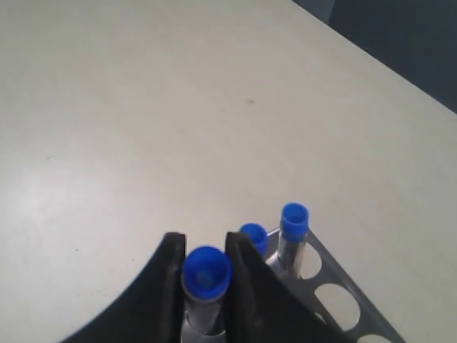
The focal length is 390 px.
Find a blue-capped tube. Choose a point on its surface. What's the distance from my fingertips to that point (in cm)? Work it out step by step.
Where the fingertips would meet: pixel (206, 260), depth ≈ 12.0 cm
Blue-capped tube: pixel (205, 267), depth ≈ 9.7 cm
Ahead = object depth - fingertip depth = 9.7 - 12.0 = -2.3 cm
Right of the fingertips ≈ 0.0 cm
Down from the fingertips ≈ -0.4 cm
Distance = sqrt(ahead^2 + right^2 + down^2) = sqrt((-2.3)^2 + 0.0^2 + (-0.4)^2) = 2.3 cm
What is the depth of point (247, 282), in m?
0.09
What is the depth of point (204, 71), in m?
0.44
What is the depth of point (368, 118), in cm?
41.0
